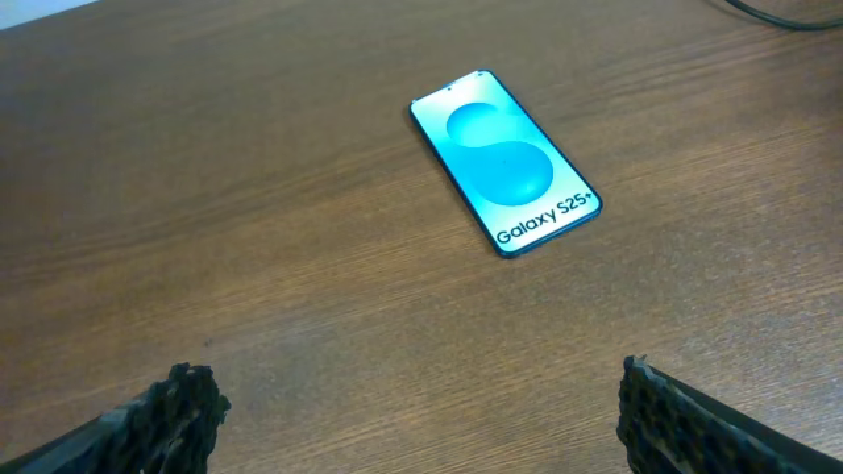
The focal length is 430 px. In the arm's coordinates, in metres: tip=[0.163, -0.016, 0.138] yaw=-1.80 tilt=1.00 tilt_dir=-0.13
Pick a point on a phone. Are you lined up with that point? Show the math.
Phone: at (531, 198)
Where the gripper would land if lowered straight down: (464, 447)
Offset right in the picture ≈ 0.051 m
Offset up in the picture ≈ 0.147 m
Picture right, in the arm's axes = (cos(yaw), sin(yaw)) = (cos(-1.80), sin(-1.80)) = (-0.227, -0.974)
Picture up, in the arm's axes = (-sin(yaw), cos(yaw)) = (0.974, -0.227)
Move = offset right × picture right + offset up × picture up = 0.051 × (-0.227, -0.974) + 0.147 × (0.974, -0.227) = (0.132, -0.083) m
Goal = tip + move = (0.163, -0.016) + (0.132, -0.083) = (0.295, -0.099) m
Distance to move = √(0.132² + (-0.083)²) = 0.156 m
Lined up (within 0.02 m)? 0.156 ≥ 0.02, so no
